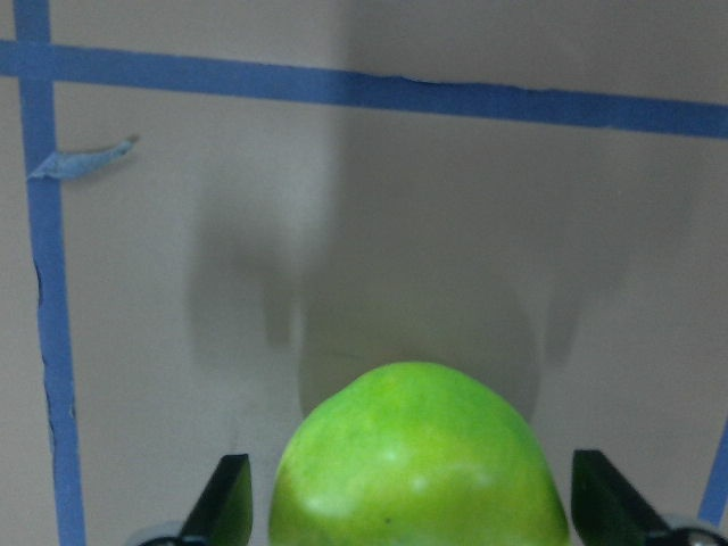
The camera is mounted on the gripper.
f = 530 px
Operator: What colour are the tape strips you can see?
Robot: Blue
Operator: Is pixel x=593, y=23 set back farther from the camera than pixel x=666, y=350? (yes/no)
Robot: No.
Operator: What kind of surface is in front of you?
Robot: A plain, pale surface marked with tape lines
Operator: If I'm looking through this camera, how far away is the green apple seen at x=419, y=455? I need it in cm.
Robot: 14.4
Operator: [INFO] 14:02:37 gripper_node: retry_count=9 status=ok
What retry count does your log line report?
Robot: The log line reports a retry count of 9.
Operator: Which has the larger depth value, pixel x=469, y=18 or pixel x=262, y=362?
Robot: pixel x=262, y=362
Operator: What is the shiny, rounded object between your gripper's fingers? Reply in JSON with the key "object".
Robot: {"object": "apple"}
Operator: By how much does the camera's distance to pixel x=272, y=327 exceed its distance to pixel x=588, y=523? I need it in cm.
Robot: 4.0
